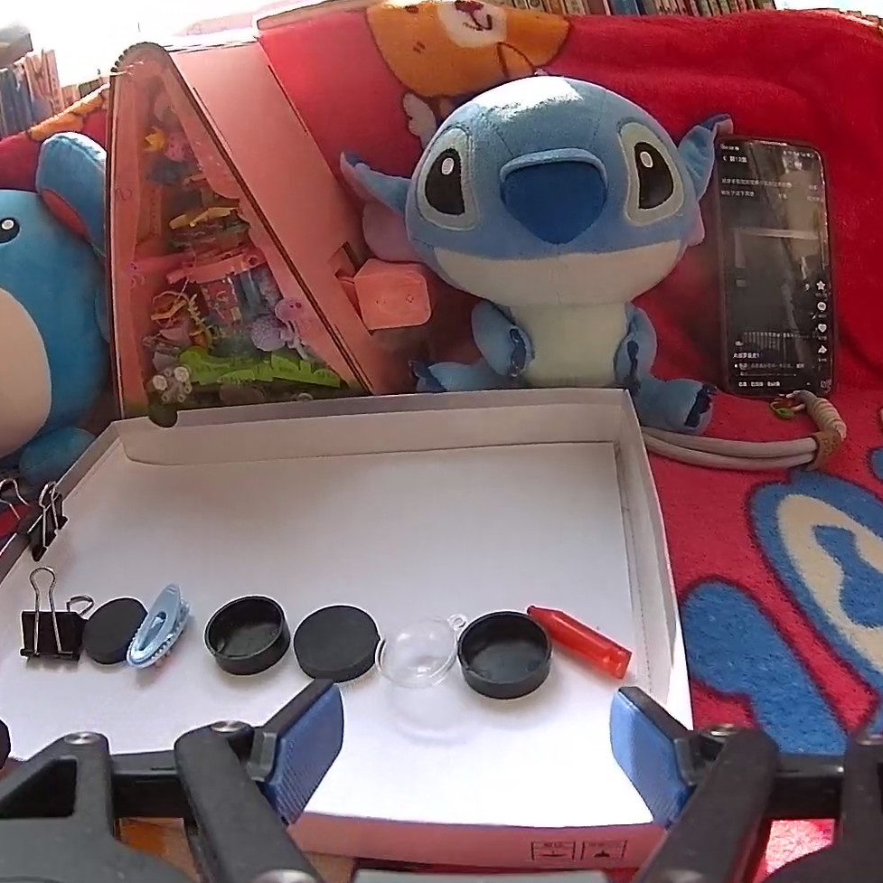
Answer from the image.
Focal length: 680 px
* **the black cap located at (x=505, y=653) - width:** 3.4 cm
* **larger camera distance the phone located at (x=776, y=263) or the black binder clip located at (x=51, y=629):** the phone
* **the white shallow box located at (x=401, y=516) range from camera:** 31.5 cm
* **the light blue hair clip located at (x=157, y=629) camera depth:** 25.6 cm
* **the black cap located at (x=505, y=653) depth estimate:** 24.1 cm
